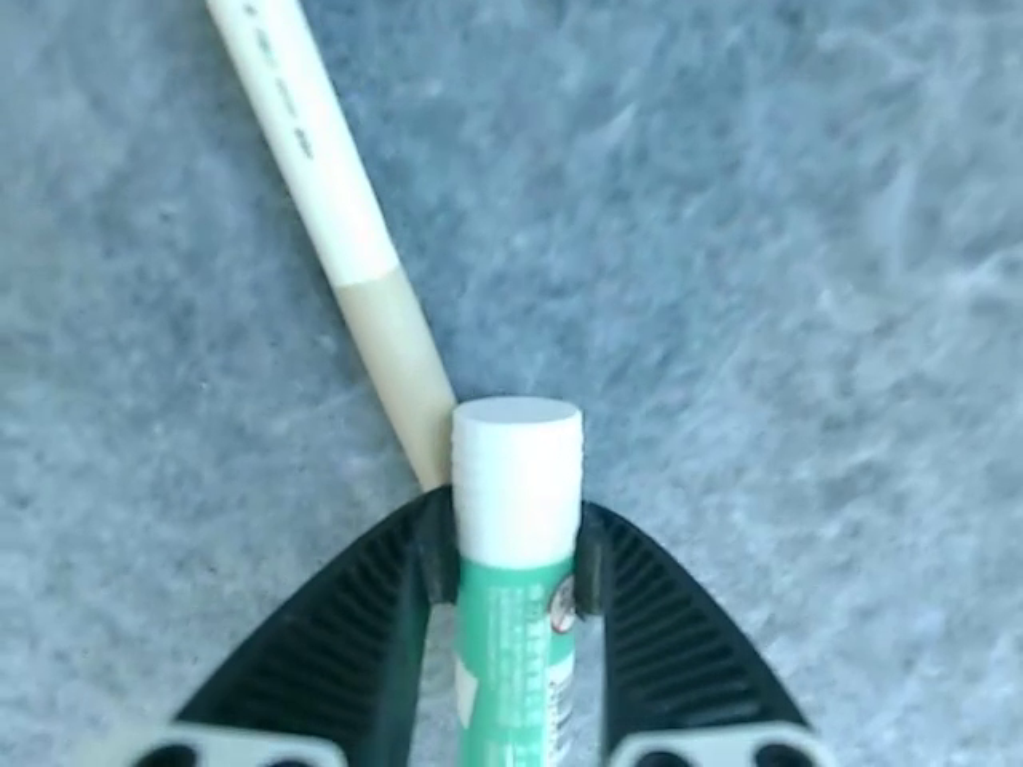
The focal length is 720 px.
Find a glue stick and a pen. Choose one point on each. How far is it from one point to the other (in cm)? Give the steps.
Glue stick: pixel (515, 560), depth ≈ 11.7 cm
Pen: pixel (322, 178), depth ≈ 11.5 cm
Difference in the image plane ≈ 6.9 cm
Depth difference = 11.7 − 11.5 = 0.2 cm
Straight-line distance = √(difference in the image plane² + depth difference²) = √(6.9² + 0.2²) = 6.9 cm
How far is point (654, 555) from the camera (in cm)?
11.1
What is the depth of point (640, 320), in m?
0.133
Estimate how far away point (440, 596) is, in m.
0.118
